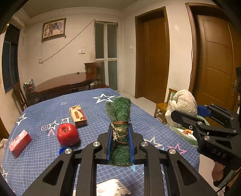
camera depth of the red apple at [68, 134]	0.24 m
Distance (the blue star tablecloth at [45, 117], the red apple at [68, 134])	0.29 m
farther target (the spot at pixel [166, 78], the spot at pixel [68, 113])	the spot at pixel [166, 78]
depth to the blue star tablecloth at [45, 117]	0.38 m
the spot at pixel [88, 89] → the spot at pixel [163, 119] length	1.68 m
